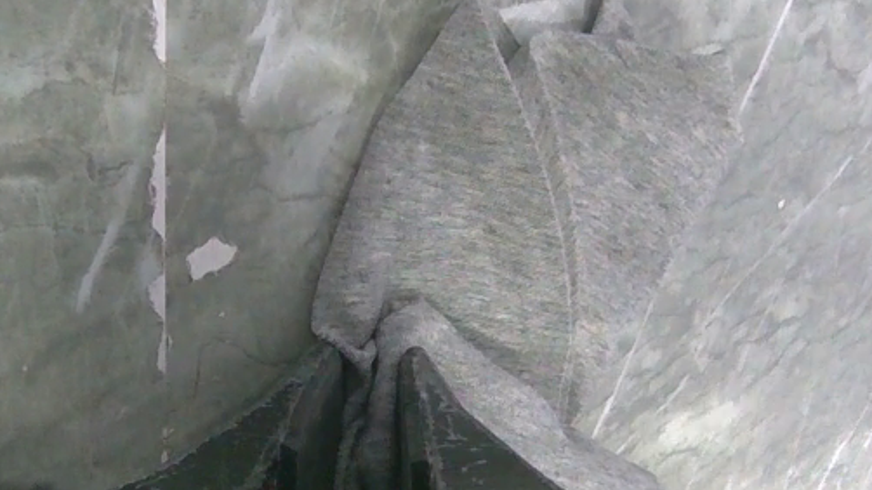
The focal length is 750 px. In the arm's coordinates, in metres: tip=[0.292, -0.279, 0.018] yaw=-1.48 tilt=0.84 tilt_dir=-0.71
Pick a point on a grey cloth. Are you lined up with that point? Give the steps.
Grey cloth: pixel (554, 134)
Where the gripper would land if lowered vertically: (363, 355)
Gap right in the picture ≈ 0.053 m
Gap up in the picture ≈ 0.038 m
Picture right, in the arm's axes = (cos(yaw), sin(yaw)) = (cos(-1.48), sin(-1.48)) = (0.091, -0.996)
Picture up, in the arm's axes = (-sin(yaw), cos(yaw)) = (0.996, 0.091)
Move = gap right * picture right + gap up * picture up = 0.053 * (0.091, -0.996) + 0.038 * (0.996, 0.091) = (0.043, -0.049) m
Target = tip + move = (0.292, -0.279) + (0.043, -0.049) = (0.335, -0.328) m
Length of the move = sqrt(0.043^2 + (-0.049)^2) = 0.065 m
Lined up (within 0.02 m)? 0.065 >= 0.02, so no
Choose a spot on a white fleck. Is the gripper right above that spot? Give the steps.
White fleck: pixel (212, 256)
Where the gripper would land if lowered vertically: (363, 355)
Gap right in the picture ≈ -0.028 m
Gap up in the picture ≈ 0.025 m
Picture right, in the arm's axes = (cos(yaw), sin(yaw)) = (cos(-1.48), sin(-1.48)) = (0.091, -0.996)
Picture up, in the arm's axes = (-sin(yaw), cos(yaw)) = (0.996, 0.091)
Move = gap right * picture right + gap up * picture up = -0.028 * (0.091, -0.996) + 0.025 * (0.996, 0.091) = (0.022, 0.030) m
Target = tip + move = (0.292, -0.279) + (0.022, 0.030) = (0.314, -0.249) m
Length of the move = sqrt(0.022^2 + 0.030^2) = 0.037 m
Lined up (within 0.02 m)? 0.037 >= 0.02, so no
